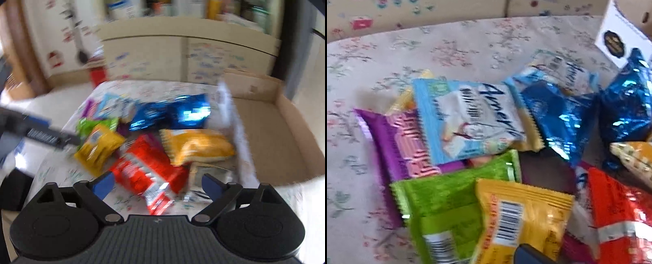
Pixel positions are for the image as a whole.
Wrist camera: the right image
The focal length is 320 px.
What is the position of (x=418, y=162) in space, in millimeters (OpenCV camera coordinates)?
(-46, 20, 202)

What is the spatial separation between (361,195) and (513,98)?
142mm

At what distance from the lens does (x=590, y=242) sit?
0.671 ft

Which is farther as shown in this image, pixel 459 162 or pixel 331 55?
pixel 331 55

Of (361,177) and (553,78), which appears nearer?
(361,177)

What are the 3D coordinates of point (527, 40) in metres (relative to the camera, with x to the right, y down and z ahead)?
(0.052, -0.116, 0.394)

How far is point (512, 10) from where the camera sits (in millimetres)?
423

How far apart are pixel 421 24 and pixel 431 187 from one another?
0.884ft

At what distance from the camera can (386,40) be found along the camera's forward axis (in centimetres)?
35.7

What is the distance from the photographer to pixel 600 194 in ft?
0.705

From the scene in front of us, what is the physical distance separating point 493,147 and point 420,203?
64 mm

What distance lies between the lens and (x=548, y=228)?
19.2cm

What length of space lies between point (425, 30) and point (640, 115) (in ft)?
0.870

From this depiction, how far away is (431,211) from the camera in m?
0.188

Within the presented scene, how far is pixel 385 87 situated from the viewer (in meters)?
0.302

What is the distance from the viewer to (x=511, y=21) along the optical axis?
1.373 ft

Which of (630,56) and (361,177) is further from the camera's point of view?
(630,56)
